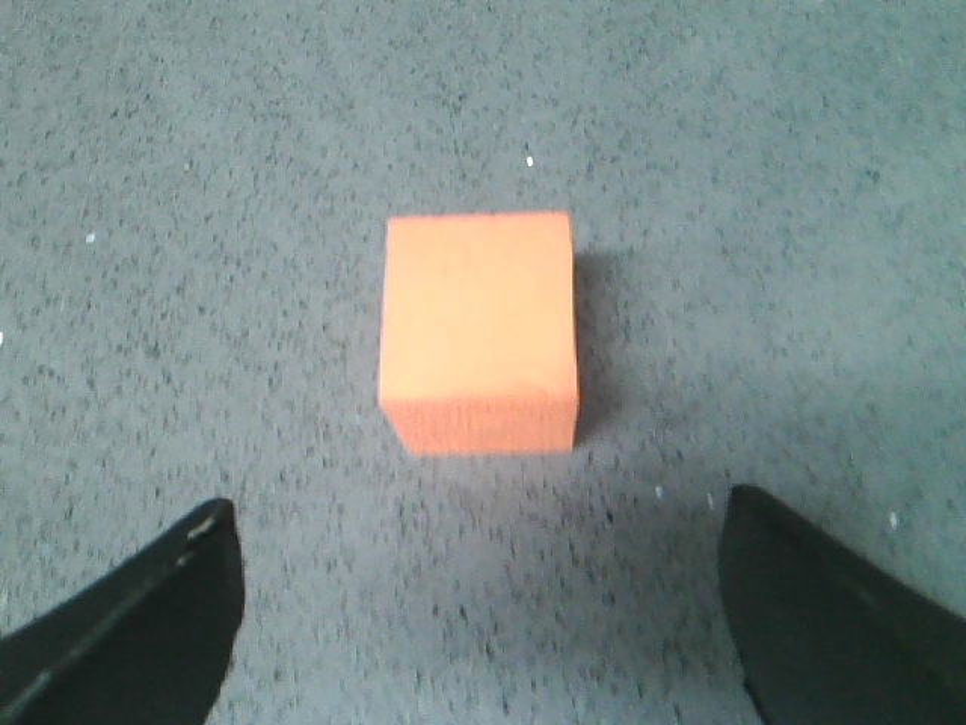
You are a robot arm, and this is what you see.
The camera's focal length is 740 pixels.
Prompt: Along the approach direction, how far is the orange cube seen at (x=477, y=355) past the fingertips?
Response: About 11.1 cm

